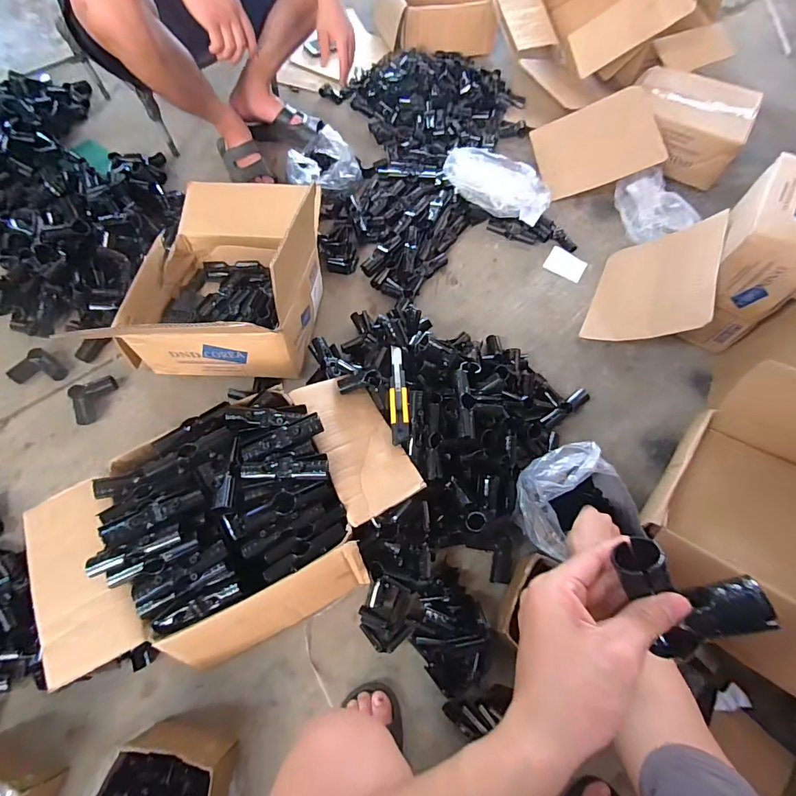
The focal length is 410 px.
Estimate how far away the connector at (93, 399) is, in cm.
82.8
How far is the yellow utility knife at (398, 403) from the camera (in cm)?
73.9
